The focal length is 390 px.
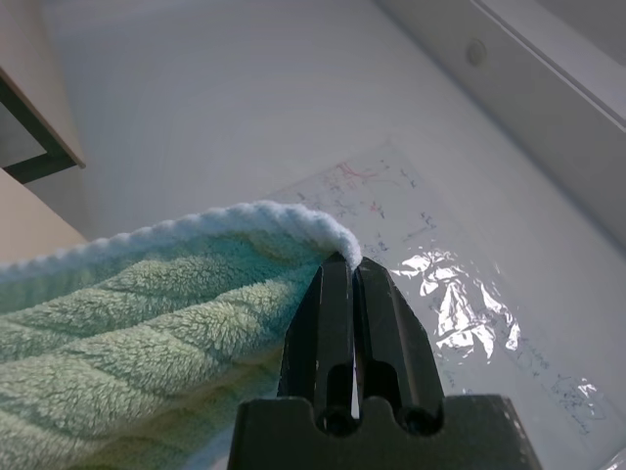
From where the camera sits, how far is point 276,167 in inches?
64.99

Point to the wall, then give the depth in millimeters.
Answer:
(225, 98), 1846 millimeters

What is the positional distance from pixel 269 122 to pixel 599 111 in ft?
4.27

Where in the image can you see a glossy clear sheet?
[440,294]

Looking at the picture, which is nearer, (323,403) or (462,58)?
(323,403)

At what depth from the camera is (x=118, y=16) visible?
2.12 m

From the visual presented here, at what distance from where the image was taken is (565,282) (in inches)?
55.66

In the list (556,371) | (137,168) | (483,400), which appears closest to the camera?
(483,400)

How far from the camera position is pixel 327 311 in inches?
3.72

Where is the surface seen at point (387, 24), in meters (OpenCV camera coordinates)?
(0.439, -1.199, 2.133)

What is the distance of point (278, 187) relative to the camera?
1602mm

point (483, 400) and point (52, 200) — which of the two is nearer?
point (483, 400)

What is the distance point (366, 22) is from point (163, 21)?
1.13 meters

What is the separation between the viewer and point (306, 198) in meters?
1.58

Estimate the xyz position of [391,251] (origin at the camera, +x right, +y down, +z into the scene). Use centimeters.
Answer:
(31.3, 4.6, 146.6)

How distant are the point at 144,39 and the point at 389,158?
58.06 inches

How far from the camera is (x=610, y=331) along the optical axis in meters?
1.33

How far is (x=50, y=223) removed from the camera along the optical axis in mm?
839

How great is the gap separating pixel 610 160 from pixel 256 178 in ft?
4.44
